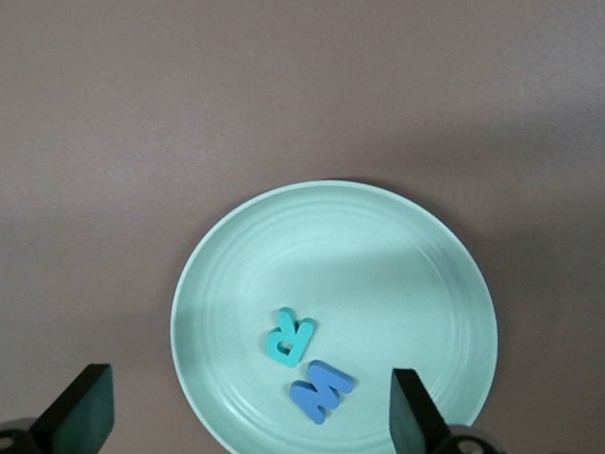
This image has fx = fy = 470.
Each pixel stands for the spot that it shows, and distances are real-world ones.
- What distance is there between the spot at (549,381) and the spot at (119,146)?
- The spot at (549,381) and the spot at (119,146) are 12.6 inches apart.
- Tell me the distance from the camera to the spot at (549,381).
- The distance from the camera to the spot at (549,381) is 12.3 inches.
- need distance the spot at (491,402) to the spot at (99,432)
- The actual distance between the spot at (491,402) and the spot at (99,432) is close to 10.4 inches.
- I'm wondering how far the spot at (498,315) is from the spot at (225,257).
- The straight-line distance between the spot at (225,257) and the spot at (498,315) is 7.0 inches.
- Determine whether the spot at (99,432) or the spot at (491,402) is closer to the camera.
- Weighing the spot at (99,432) against the spot at (491,402) for camera distance, the nearer is the spot at (99,432).
